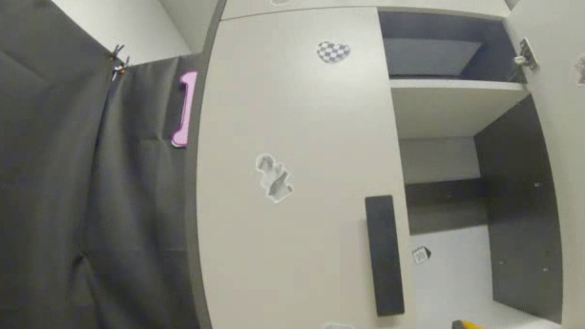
Prompt: Could you check which is nearer to the camera, the point at (478, 304) or the point at (306, 132)?
Response: point at (306, 132)

Prompt: So how far away from us is the point at (210, 179) in this picture in centimeters? Digits only.
Response: 38.6

Prompt: Work out how far the point at (575, 146) is from the camera's viewpoint. (Unit: centimeters) Digits only.
Response: 27.3

Prompt: I'd like the distance from the camera to the point at (530, 230). (Unit: centimeters) Digits only.
Response: 40.4

Prompt: For this image, determine the depth of the point at (400, 215). (Unit: centimeters) Digits only.
Response: 33.4

